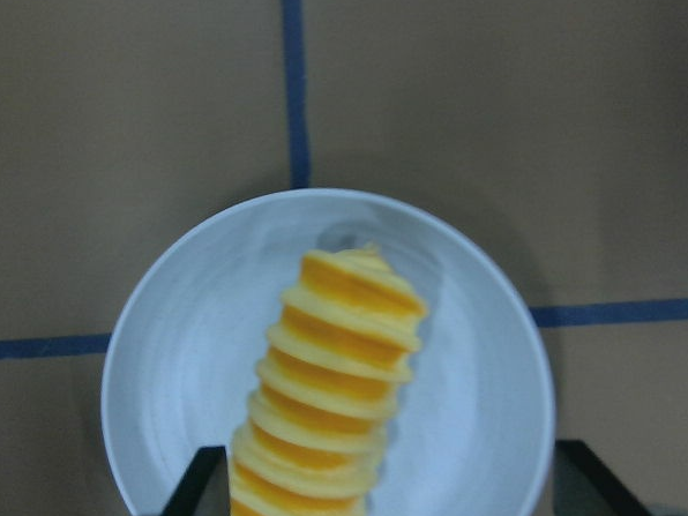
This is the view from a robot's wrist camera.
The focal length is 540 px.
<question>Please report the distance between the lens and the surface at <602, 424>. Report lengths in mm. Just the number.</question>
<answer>259</answer>
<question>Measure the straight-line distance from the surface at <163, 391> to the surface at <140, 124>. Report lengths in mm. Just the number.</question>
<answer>136</answer>
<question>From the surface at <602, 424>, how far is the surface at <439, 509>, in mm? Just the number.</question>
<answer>89</answer>
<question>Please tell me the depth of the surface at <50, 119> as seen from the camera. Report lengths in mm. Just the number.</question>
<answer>277</answer>
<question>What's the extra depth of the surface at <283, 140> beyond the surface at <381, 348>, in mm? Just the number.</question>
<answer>39</answer>
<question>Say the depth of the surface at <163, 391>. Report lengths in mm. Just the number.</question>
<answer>274</answer>
